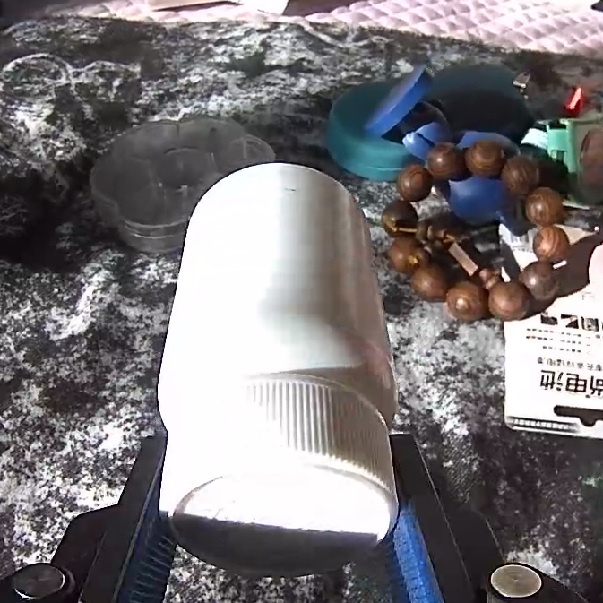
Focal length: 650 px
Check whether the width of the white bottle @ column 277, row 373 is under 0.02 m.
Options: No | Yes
No
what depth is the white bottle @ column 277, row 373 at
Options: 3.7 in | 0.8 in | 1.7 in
3.7 in
